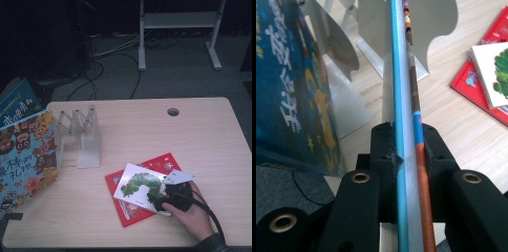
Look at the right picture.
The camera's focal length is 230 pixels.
If you measured straight from the point at 490,40 to the monster book near 410,105 with a ruler, what would you get, in centimeters? Just the number.
=> 46.7
Q: distance between the point at 390,177 and the point at 394,167, in centimeters? Just the number.
=> 0.4
Please tell me the depth of the monster book near 410,105 as seen from the camera. Measure in centimeters. Just the number.
=> 9.1
Give an estimate of the distance between the point at 307,202 and the point at 468,20. Measure in centimeters. Just the number.
=> 88.3
What's the camera's distance to the point at 359,138, in centimeters? Just the number.
=> 40.1
Roughly how far is the point at 433,56 from the point at 359,138 in the actual scene, in centimeters? Just the number.
=> 22.6
Camera-to-point at 433,56 range, in centimeters? Just the number.
=> 46.0
Depth reading at the point at 394,167, in centimeters? Just the number.
=> 7.8
